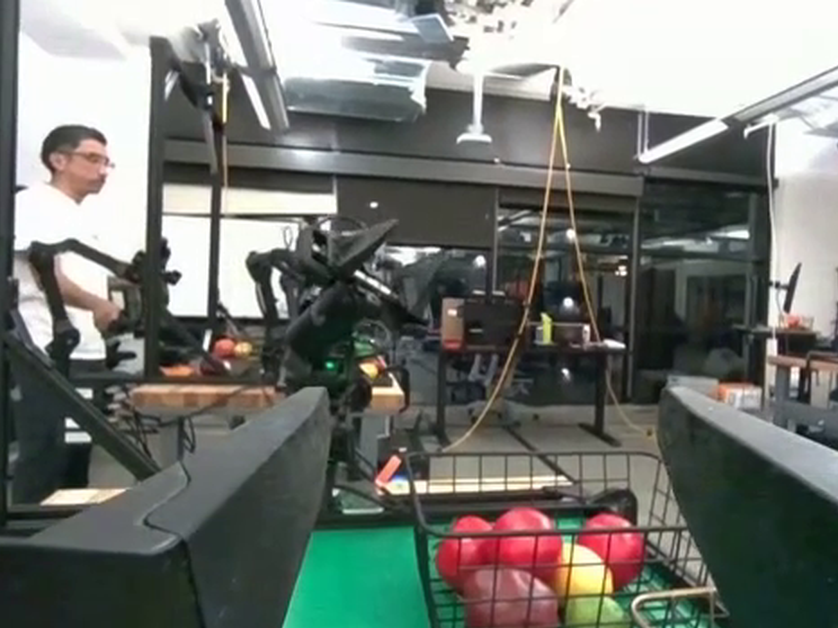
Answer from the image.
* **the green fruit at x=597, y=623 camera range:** 46 centimeters
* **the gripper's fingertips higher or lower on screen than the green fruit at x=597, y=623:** higher
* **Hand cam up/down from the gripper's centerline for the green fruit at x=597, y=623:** down
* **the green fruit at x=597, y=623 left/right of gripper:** right
